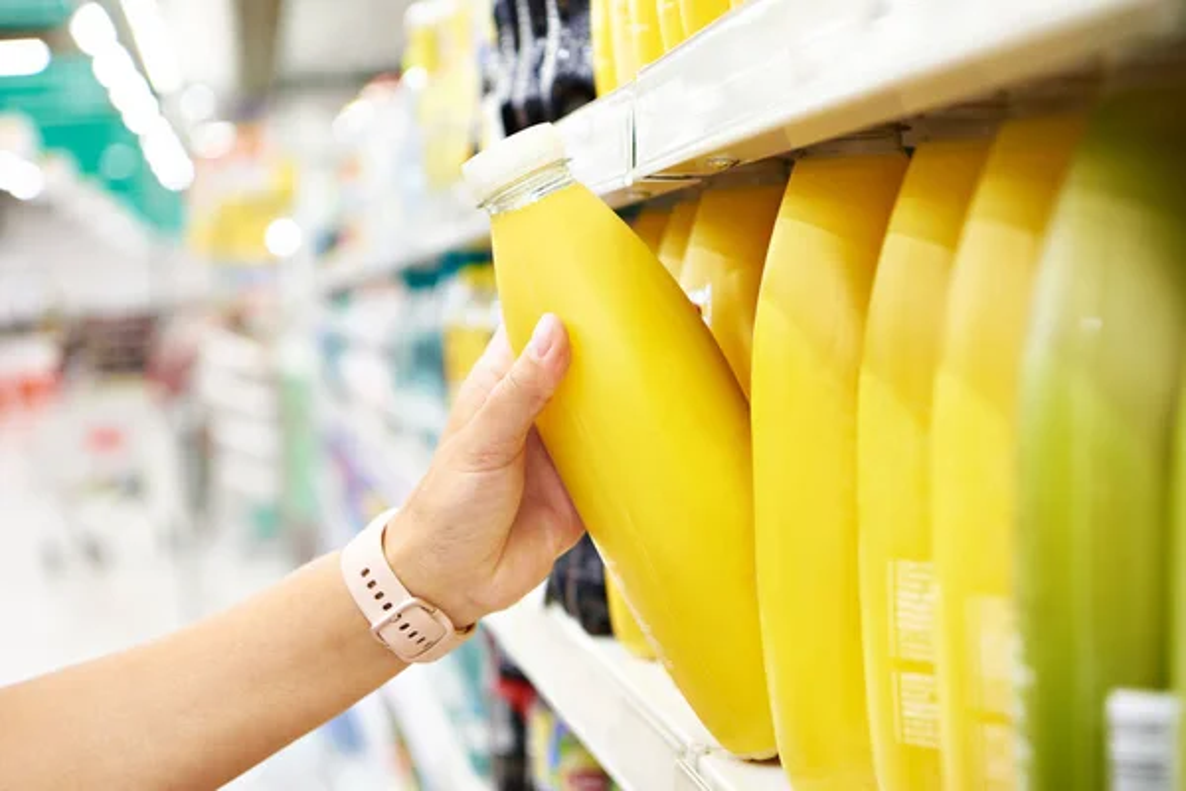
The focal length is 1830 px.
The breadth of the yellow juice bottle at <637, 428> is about 7.0 centimeters.
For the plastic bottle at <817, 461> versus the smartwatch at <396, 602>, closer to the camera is the plastic bottle.
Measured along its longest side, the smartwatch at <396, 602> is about 6.2 centimeters.
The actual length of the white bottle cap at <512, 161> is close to 3.7 centimeters.
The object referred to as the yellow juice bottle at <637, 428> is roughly 24.0 centimeters long.
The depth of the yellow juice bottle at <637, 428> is 65.3 centimeters.
